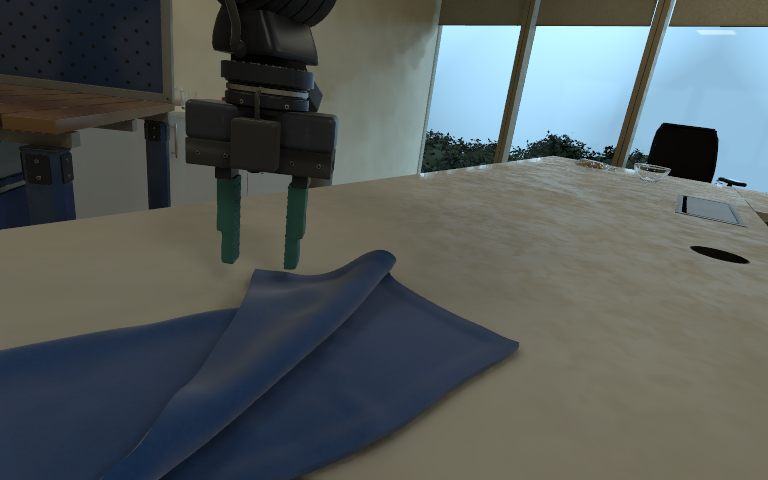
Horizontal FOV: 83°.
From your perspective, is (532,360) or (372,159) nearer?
(532,360)

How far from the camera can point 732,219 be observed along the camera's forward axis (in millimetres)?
1053

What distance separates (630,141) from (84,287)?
4.201 m

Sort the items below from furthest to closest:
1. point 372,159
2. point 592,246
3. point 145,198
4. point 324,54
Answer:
point 372,159 → point 324,54 → point 145,198 → point 592,246

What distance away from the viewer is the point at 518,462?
234 millimetres

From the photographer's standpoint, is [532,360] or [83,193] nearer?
[532,360]

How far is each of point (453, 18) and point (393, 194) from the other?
445.7 cm

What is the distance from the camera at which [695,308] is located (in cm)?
47.8

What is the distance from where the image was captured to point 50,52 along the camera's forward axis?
3.516 feet

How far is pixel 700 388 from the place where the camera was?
0.326 m

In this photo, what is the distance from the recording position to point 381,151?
4.556m

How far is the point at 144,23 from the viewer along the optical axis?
108.7 cm

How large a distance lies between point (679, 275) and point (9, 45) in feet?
4.842

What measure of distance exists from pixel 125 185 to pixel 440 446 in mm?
2268

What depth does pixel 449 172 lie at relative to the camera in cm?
122.0

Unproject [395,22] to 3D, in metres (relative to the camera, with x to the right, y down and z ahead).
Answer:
(0.110, -2.073, 4.153)

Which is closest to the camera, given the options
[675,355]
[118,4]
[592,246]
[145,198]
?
[675,355]

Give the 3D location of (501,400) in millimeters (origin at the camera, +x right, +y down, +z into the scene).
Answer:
(76, 104, 283)

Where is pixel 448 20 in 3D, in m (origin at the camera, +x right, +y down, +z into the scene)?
(0.690, -2.348, 4.661)

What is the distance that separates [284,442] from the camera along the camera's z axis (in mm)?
222

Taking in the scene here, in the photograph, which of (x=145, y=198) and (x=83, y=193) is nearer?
(x=83, y=193)

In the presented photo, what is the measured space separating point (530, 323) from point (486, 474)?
0.632 ft

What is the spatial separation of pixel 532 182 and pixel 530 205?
0.355m
